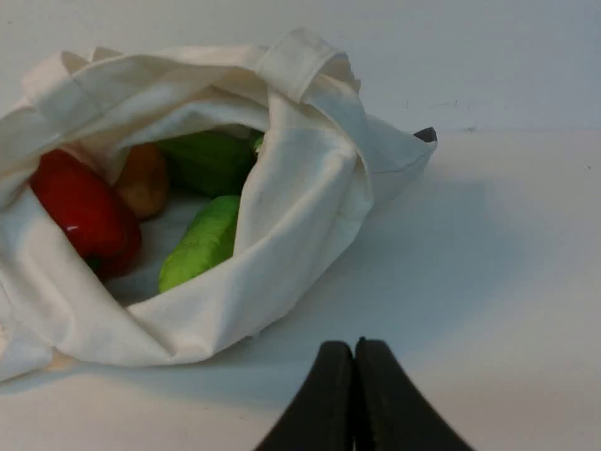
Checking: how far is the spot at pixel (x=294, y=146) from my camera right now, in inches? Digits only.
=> 11.5
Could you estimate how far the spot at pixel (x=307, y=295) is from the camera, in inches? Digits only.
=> 14.5
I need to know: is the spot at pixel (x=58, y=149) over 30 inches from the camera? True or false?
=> False
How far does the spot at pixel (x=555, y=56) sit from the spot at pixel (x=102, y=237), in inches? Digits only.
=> 17.6
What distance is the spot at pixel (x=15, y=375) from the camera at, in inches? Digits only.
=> 12.5
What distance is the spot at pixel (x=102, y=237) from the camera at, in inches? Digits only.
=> 13.7
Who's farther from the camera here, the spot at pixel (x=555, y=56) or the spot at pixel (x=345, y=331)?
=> spot at pixel (x=555, y=56)
